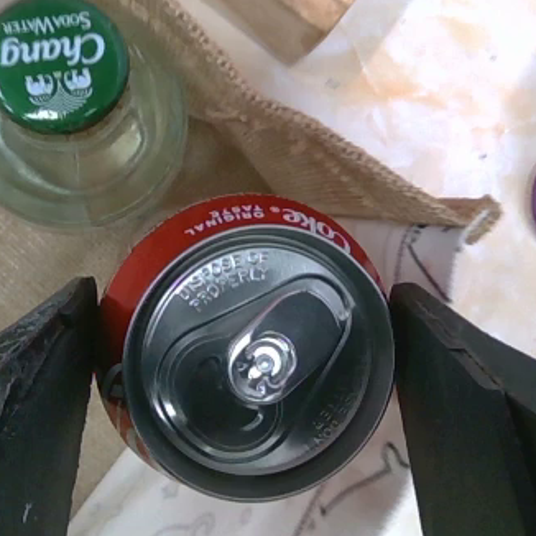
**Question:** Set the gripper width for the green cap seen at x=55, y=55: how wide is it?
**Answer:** around 2.6 centimetres

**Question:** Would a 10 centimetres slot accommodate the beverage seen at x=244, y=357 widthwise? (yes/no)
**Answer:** yes

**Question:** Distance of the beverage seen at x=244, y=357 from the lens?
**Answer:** around 11.9 centimetres

